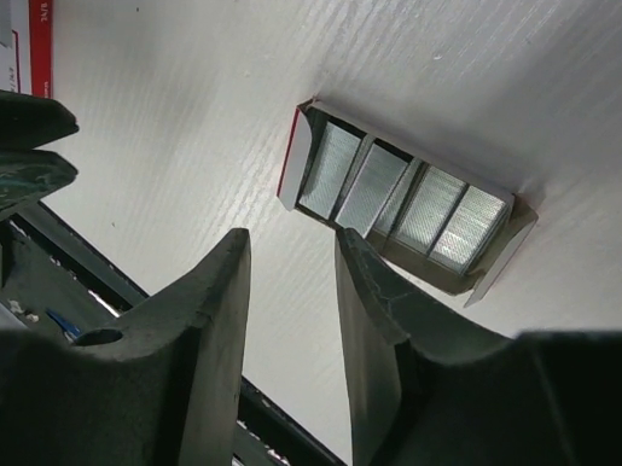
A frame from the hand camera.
Operator: How far are the tips of the gripper jaws from the small box located at 10,1? Use millimetres.
Robot: From the end effector fingertips to the small box located at 10,1 it is 151 mm.
